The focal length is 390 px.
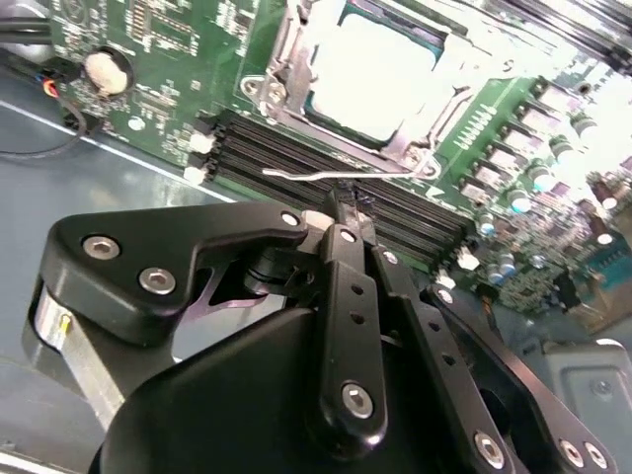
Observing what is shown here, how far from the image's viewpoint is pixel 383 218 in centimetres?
21.5

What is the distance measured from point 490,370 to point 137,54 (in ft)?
0.630

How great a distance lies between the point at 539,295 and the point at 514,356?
0.155 m

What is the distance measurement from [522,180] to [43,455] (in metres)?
0.212

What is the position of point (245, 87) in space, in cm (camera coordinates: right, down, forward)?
(-3.2, -6.8, 18.0)

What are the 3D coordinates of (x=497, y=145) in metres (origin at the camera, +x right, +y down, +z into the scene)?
(0.081, -0.040, 0.173)

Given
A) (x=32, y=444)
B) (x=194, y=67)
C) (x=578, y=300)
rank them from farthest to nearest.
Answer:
(x=578, y=300), (x=194, y=67), (x=32, y=444)

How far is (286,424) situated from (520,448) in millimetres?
55

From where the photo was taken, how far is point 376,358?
7.3 centimetres

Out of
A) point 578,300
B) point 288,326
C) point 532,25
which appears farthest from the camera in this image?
point 578,300

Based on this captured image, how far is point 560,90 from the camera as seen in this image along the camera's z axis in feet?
0.495

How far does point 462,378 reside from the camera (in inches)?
3.09

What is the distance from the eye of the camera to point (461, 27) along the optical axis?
0.146 meters

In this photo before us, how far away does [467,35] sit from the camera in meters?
0.148

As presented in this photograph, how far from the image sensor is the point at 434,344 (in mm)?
85

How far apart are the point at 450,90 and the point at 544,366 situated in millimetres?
140

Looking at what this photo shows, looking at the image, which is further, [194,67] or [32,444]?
[194,67]

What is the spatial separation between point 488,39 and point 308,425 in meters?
0.151

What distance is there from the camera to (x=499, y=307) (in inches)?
9.55

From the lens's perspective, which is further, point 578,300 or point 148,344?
point 578,300

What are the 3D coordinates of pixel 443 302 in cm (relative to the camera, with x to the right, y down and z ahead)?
(3.8, 2.0, 11.4)

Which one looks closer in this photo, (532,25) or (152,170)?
(532,25)

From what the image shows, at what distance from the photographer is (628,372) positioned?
0.175m
